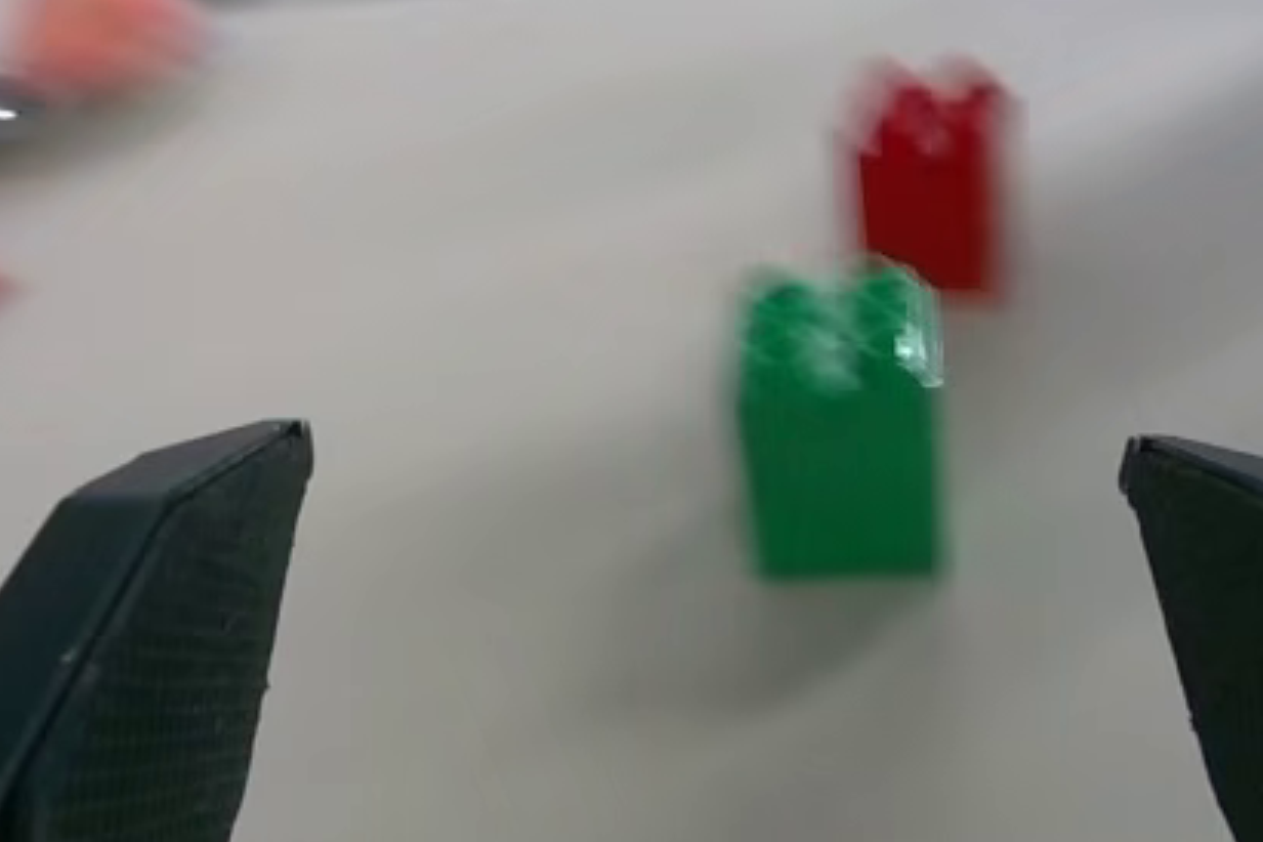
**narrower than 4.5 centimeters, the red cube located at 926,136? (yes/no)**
Yes.

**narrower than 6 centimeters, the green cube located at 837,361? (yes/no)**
Yes.

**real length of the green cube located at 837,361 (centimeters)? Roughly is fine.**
About 5 centimeters.

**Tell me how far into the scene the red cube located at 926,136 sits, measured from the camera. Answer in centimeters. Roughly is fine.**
About 26 centimeters.

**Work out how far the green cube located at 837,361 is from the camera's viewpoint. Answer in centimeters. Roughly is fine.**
About 20 centimeters.

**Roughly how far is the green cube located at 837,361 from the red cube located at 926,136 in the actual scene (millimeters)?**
About 86 millimeters.

